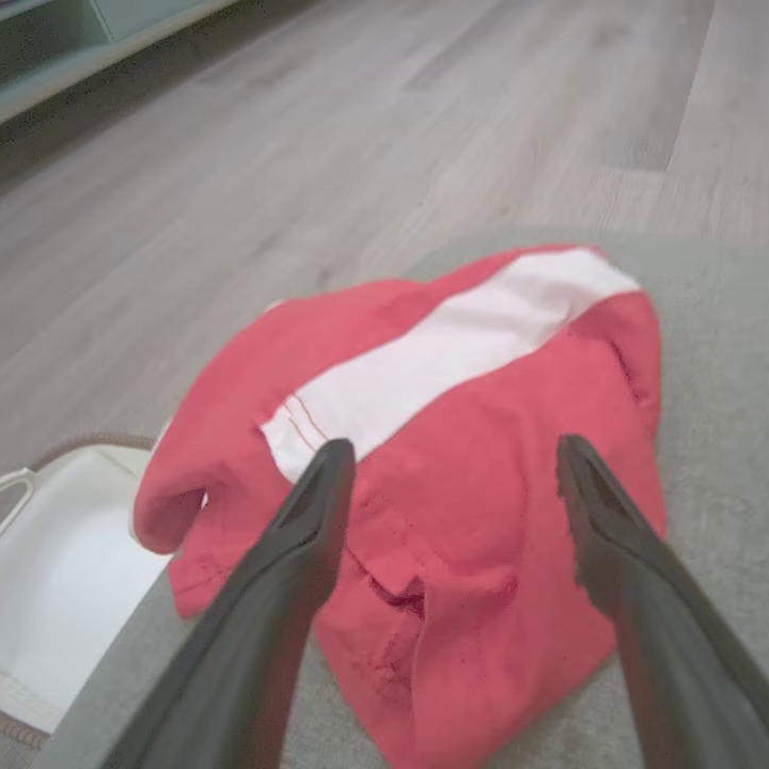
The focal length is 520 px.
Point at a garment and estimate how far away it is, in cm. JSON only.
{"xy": [452, 513], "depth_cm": 15.8}
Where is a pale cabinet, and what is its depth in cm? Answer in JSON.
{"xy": [14, 64], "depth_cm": 131.9}
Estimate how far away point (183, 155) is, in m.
1.353
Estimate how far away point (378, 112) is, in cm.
135.6
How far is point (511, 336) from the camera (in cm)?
20.1
